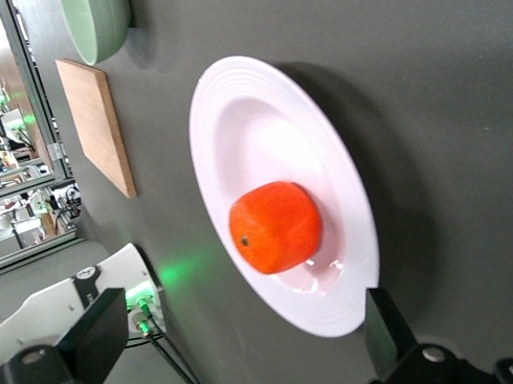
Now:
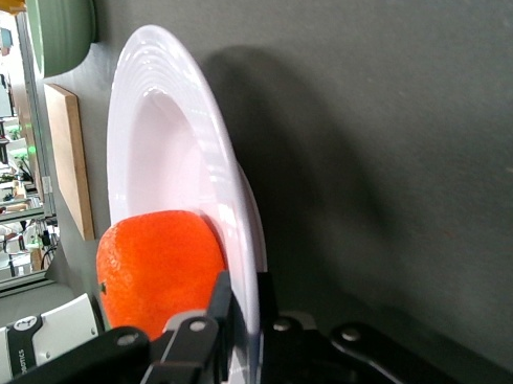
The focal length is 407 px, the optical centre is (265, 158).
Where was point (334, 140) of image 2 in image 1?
[379, 112]
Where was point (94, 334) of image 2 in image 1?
[147, 274]
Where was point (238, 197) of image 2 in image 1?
[335, 154]
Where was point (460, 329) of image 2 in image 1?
[460, 209]
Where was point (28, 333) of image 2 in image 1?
[91, 280]
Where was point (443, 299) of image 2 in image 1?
[450, 195]
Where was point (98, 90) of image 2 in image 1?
[137, 69]
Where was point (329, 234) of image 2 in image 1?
[378, 168]
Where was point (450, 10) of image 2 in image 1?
[449, 45]
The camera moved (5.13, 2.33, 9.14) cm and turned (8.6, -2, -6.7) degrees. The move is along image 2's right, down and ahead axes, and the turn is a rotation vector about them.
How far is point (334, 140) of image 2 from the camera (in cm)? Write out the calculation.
In image 1: (379, 112)
Lens distortion: small
With the camera's turn undone = (379, 112) rotated by (-8.6, 2, 6.7) degrees = (395, 188)
Disparity in x = 395 − 334 = 61 px
Pixels from centre = 395 − 265 = 130 px
Depth = (focal length × move right − pixels from centre × move ahead) ÷ disparity = (407 × 5.13 − 130 × 9.14) ÷ 61 = (2087.91 − 1188.2) ÷ 61 = 899.71 ÷ 61 = 14.7 cm
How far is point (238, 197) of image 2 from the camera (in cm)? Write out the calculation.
In image 1: (335, 154)
Lens distortion: small
With the camera's turn undone = (335, 154) rotated by (-8.6, 2, 6.7) degrees = (347, 225)
Disparity in x = 347 − 238 = 109 px
Pixels from centre = 347 − 265 = 82 px
Depth = (focal length × move right − pixels from centre × move ahead) ÷ disparity = (407 × 5.13 − 82 × 9.14) ÷ 109 = (2087.91 − 749.48) ÷ 109 = 1338.43 ÷ 109 = 12.3 cm
